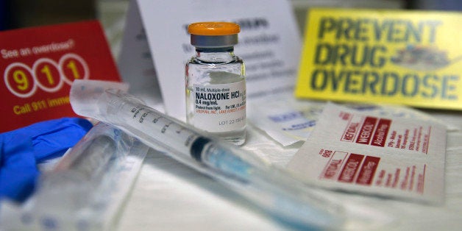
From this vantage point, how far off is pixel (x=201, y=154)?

26.9 cm

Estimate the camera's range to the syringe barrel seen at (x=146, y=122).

28.7 cm

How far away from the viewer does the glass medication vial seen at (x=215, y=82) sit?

30.0 cm

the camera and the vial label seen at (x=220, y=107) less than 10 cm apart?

No

